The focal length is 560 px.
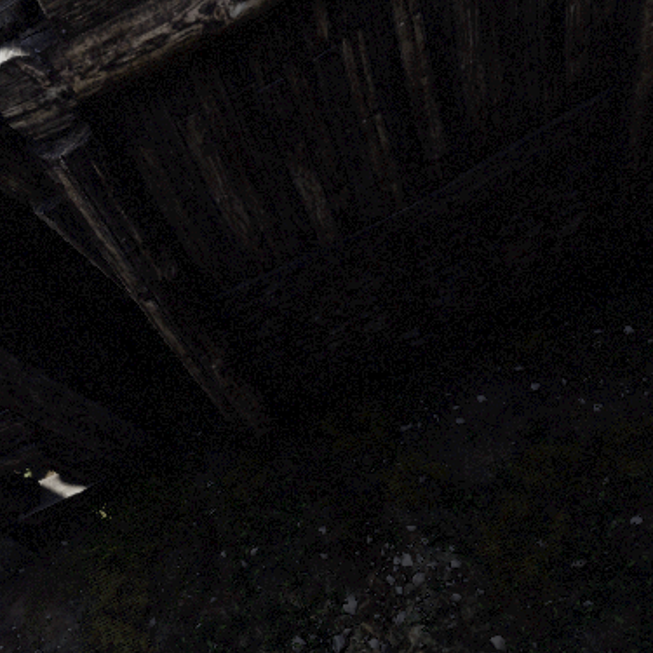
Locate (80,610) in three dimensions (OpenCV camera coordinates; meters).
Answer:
(-3.11, 3.61, 6.54)

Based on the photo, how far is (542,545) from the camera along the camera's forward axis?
17.9ft

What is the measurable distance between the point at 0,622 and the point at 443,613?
5776 millimetres

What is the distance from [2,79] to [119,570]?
532 cm

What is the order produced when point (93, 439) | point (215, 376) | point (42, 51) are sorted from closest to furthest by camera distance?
point (42, 51) < point (215, 376) < point (93, 439)

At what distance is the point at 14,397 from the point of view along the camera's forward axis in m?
5.89

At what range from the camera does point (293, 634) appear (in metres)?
5.56

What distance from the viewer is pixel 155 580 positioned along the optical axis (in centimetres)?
653

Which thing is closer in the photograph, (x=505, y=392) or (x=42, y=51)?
(x=42, y=51)

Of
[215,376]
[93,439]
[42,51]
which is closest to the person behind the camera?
[42,51]

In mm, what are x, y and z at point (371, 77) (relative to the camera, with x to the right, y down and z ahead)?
(367, -2006, 4980)

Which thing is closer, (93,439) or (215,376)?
(215,376)

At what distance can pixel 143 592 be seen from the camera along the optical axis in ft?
20.8

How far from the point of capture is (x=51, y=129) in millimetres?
4441

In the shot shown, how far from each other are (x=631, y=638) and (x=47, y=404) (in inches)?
250

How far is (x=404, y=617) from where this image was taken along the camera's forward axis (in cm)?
537

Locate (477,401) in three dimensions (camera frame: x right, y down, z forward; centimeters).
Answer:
(186, 97, 683)

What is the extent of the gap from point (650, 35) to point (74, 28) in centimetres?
477

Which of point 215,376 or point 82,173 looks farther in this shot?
point 215,376

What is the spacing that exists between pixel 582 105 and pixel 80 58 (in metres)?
4.46

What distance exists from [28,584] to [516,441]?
6.61 metres

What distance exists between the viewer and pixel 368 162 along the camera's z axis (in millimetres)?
5403

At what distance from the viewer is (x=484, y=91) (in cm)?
537
